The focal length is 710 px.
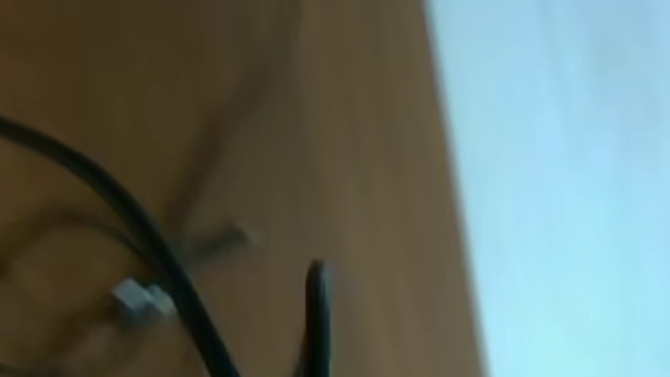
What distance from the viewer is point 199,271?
14.69 inches

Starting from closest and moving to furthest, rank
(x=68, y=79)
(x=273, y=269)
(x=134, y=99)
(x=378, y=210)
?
1. (x=68, y=79)
2. (x=134, y=99)
3. (x=273, y=269)
4. (x=378, y=210)

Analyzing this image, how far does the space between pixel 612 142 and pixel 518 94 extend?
0.071m

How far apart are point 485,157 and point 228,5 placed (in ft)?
0.811

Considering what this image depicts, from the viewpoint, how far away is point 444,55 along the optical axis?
534 millimetres

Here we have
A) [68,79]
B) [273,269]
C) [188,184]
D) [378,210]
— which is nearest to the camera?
[68,79]

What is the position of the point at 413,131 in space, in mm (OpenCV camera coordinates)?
(55, -39, 520)

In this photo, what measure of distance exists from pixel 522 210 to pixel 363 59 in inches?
6.92

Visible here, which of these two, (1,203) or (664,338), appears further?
(664,338)

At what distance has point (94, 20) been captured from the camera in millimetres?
321

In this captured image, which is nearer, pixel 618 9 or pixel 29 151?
pixel 29 151

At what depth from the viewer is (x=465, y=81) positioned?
0.531 metres

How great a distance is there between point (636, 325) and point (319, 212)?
0.260m

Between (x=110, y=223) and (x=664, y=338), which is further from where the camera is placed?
(x=664, y=338)

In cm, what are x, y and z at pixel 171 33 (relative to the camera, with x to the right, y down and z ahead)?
(-8.0, -7.5, 35.3)

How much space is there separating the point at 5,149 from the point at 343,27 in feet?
0.761

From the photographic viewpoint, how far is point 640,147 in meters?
0.472

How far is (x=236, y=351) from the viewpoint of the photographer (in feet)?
1.301

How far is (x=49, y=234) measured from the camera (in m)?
0.306

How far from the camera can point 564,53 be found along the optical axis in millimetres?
479

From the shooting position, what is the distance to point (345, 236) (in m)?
0.466

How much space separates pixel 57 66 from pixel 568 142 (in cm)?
34.1

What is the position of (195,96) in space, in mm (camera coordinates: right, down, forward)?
(-72, -46, 366)
